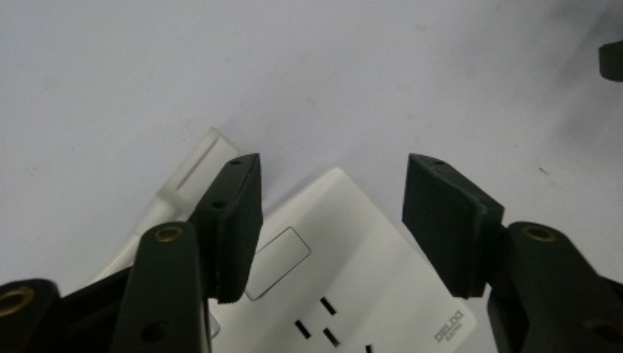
What distance is the white socket plate seen at <353, 281> from the camera at? Somewhere near 125 millimetres.
Quick one: depth of the point at <567, 88>? Depth: 191 millimetres.
What is the direct line distance between the point at <265, 46> and the white socket plate seen at <353, 281>? They're about 140 millimetres apart.
How far away does the point at <265, 46> sit from the point where this was shot? 187 millimetres, roughly.
The point at <152, 124> and the point at <469, 165>: distance? Around 171 millimetres, point to point.
What is the distance between the camera and the point at <601, 18>? Close to 212 millimetres.
what depth is the point at <66, 46> at It's roughly 181 millimetres from the lens.
